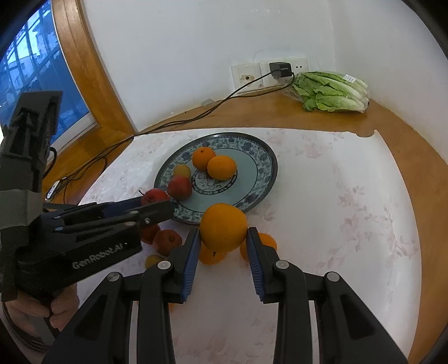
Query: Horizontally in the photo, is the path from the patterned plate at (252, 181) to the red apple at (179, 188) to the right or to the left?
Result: left
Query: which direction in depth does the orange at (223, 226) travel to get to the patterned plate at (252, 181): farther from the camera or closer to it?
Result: farther
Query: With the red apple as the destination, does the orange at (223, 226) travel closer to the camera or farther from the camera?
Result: farther
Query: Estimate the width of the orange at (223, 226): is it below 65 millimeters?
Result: yes
